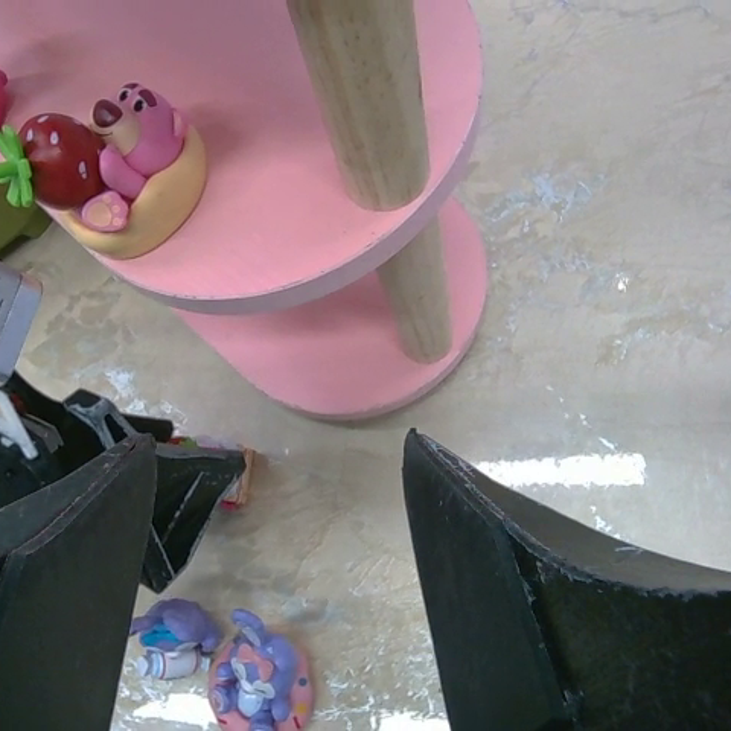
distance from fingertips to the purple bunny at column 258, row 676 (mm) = 210
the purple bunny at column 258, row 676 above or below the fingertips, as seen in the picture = below
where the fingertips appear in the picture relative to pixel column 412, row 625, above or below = above
